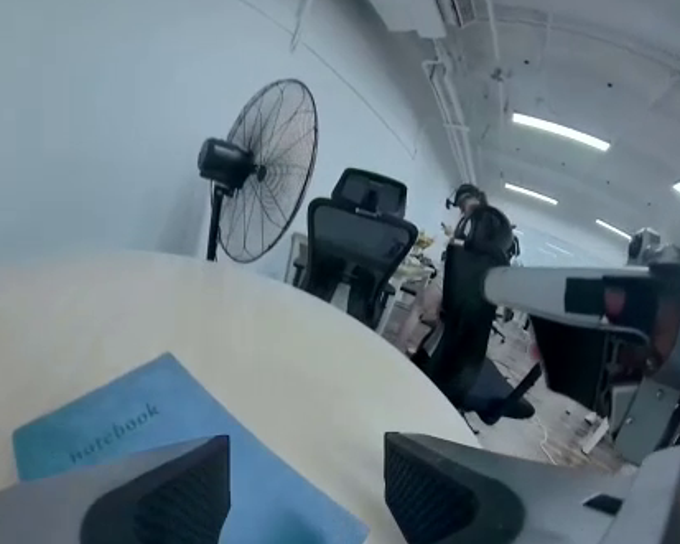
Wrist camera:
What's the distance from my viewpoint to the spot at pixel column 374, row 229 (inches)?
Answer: Depth: 48.4 in.
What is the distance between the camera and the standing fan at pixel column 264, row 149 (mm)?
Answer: It's 974 mm away.
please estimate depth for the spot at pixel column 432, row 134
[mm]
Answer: 4331 mm, roughly.
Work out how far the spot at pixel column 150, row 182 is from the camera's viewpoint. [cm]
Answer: The depth is 111.3 cm.
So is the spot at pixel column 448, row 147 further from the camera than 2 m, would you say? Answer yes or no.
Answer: Yes.
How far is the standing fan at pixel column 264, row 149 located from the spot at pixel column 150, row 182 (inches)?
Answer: approx 28.1 in
